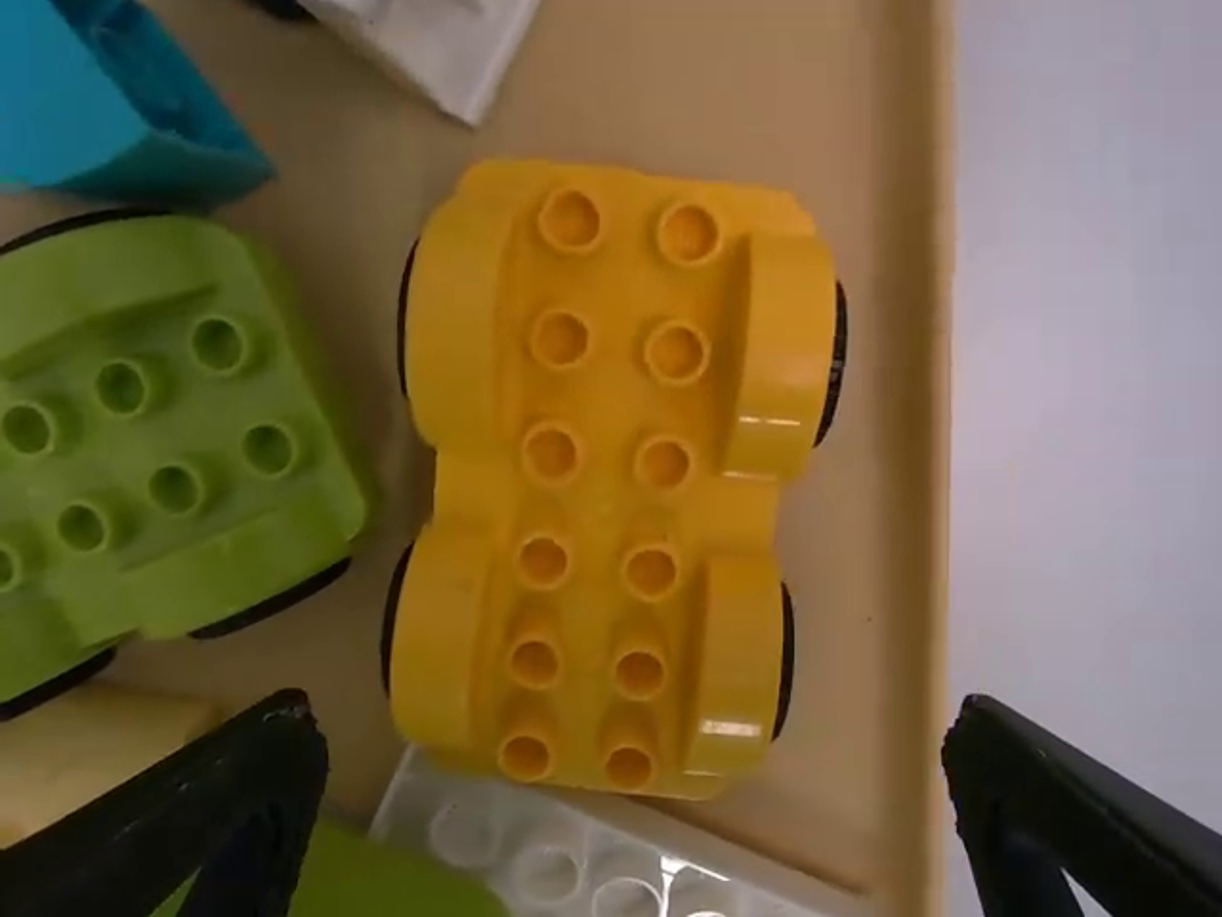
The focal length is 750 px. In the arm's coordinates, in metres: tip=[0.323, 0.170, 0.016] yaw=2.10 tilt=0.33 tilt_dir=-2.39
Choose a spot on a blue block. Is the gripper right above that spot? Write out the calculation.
Blue block: at (111, 115)
Spot straight below the gripper: (639, 677)
Offset right in the picture ≈ -0.065 m
Offset up in the picture ≈ 0.079 m
Picture right, in the arm's axes = (cos(yaw), sin(yaw)) = (cos(2.10), sin(2.10)) = (-0.505, 0.863)
Picture up, in the arm's axes = (-sin(yaw), cos(yaw)) = (-0.863, -0.505)
Move = offset right * picture right + offset up * picture up = -0.065 * (-0.505, 0.863) + 0.079 * (-0.863, -0.505) = (-0.035, -0.096) m
New position = tip + move = (0.323, 0.170) + (-0.035, -0.096) = (0.288, 0.074) m
Distance to move = sqrt((-0.035)^2 + (-0.096)^2) = 0.102 m
Lined up (within 0.02 m)? 0.102 >= 0.02, so no
